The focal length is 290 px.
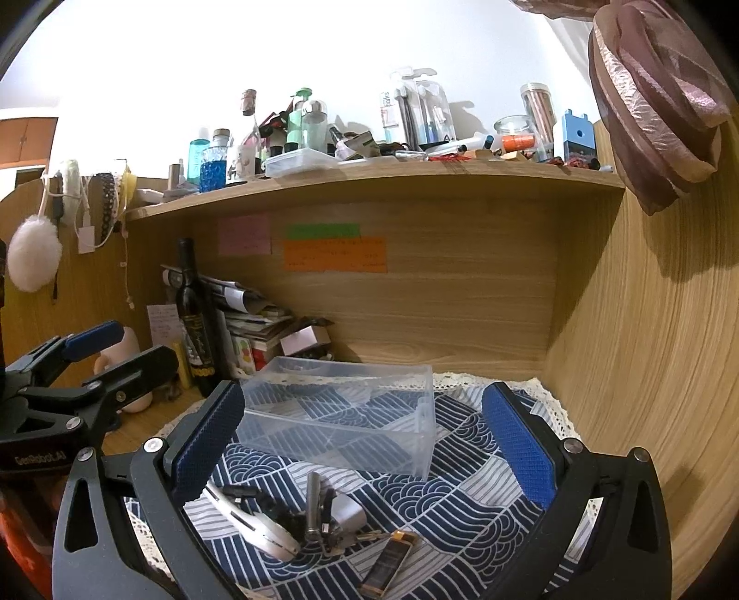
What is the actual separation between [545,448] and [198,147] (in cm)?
62.4

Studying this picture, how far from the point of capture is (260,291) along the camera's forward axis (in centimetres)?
59.1

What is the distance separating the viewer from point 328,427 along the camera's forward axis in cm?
29.1

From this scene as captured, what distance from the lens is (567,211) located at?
0.355 m

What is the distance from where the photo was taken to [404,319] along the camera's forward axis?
52.5 centimetres

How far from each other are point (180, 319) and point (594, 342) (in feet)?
2.089

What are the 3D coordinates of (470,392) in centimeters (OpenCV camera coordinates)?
(18.1, 14.2, 44.0)

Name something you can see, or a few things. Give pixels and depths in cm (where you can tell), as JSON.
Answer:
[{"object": "clear plastic divided box", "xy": [342, 423]}, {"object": "small white block", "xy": [349, 513], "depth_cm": 21.4}, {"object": "blue wave-pattern cloth", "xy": [462, 503], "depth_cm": 24.3}, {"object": "brown lighter", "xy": [390, 566]}, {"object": "dark wine bottle", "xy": [196, 319], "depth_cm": 42.4}]

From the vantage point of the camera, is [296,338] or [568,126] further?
[296,338]

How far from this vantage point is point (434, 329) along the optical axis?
0.514 m

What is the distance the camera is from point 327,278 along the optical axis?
544 mm

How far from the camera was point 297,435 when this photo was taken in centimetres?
30.6

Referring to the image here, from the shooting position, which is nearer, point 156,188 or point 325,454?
point 325,454

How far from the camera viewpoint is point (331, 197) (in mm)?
422

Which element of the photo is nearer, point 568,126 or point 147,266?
point 568,126

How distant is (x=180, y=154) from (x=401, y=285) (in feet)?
2.231

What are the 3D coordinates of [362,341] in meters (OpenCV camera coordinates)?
(0.001, 0.067, 0.558)

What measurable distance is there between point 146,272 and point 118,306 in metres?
0.097
